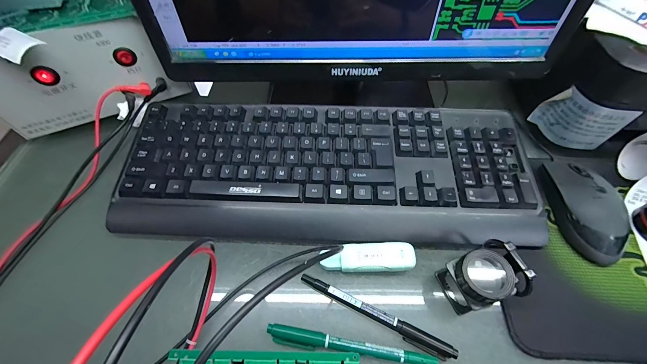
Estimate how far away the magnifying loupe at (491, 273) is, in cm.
23.1
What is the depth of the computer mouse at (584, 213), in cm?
27.8
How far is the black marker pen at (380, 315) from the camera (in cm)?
23.8
